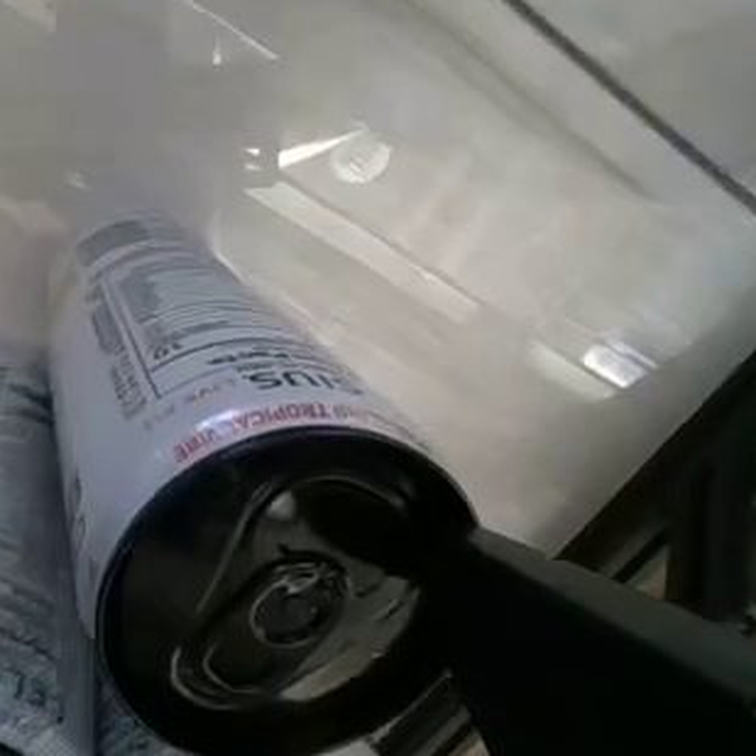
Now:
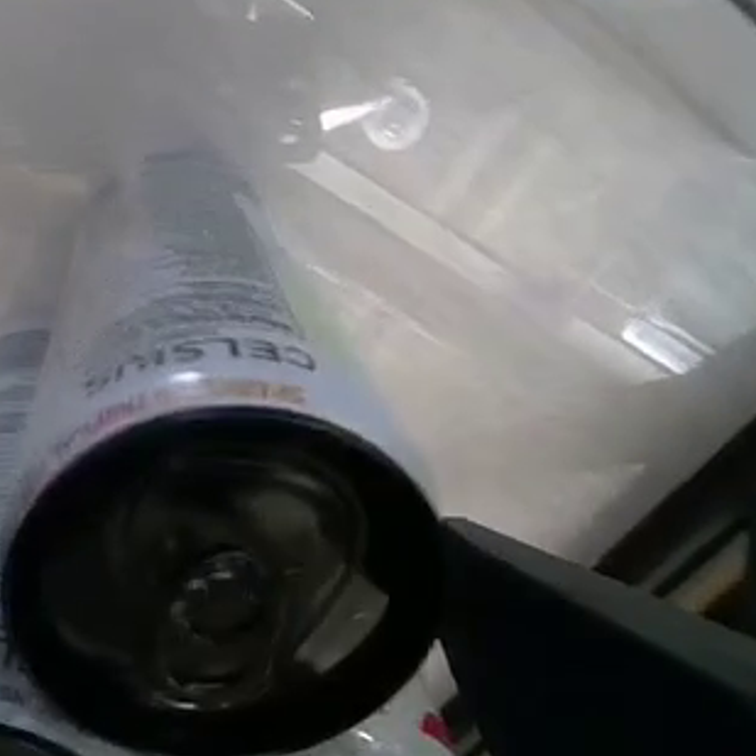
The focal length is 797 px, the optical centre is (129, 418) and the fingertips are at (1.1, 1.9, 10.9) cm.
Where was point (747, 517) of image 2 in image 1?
[667, 531]
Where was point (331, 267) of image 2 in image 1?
[298, 297]
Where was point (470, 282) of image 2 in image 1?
[438, 312]
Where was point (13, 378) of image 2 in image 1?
out of view
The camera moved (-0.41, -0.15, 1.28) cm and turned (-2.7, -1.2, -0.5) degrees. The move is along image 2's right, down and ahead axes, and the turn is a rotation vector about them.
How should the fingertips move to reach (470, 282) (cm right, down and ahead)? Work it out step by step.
Same point in image 1: (438, 312)
Lens distortion: small
With the camera's turn undone = (438, 312) rotated by (2.7, 1.2, 0.5) degrees = (461, 275)
Disparity in x = 461 - 470 = -9 px, too small to triangulate
Depth ~ 24.3 cm
Right of the camera = (x - centre x) * depth / focal length = (470 - 129) * 24.3 / 797 = 10.4 cm
Down from the camera = (y - centre y) * depth / focal length = (282 - 418) * 24.3 / 797 = -4.1 cm
From the fingertips = (right, down, depth) - fingertips = (10.4, -4.1, 24.3) - (1.1, 1.9, 10.9) = (9.3, -6.0, 13.4) cm
Between the fingers? no
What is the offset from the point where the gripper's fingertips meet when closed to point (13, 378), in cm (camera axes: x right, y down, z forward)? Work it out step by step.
Same point in image 1: out of view, so can't triangulate
Depth ~ 20.5 cm
Right of the camera = (x - centre x) * depth / focal length = (13 - 129) * 20.5 / 797 = -3.0 cm
Down from the camera = (y - centre y) * depth / focal length = (378 - 418) * 20.5 / 797 = -1.0 cm
From the fingertips = (right, down, depth) - fingertips = (-3.0, -1.0, 20.5) - (1.1, 1.9, 10.9) = (-4.1, -2.9, 9.6) cm
Between the fingers? no
